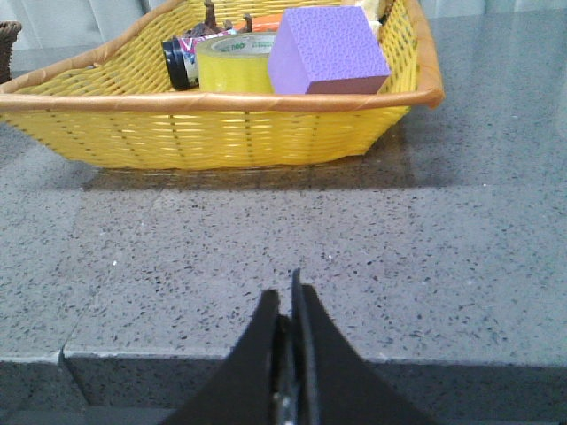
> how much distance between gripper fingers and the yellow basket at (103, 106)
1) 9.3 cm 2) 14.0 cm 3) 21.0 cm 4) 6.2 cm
3)
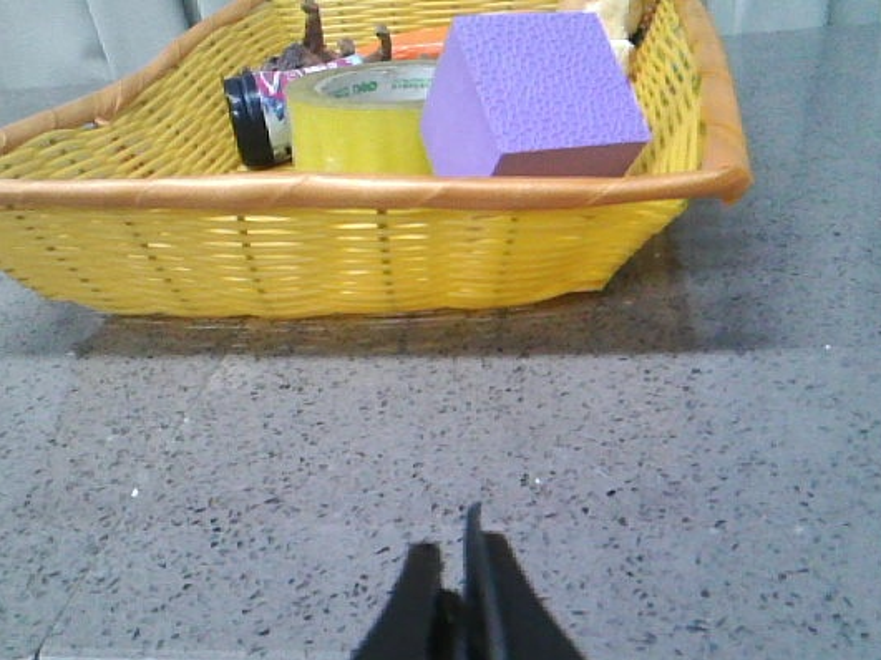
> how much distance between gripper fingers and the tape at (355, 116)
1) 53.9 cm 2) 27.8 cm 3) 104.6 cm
2)
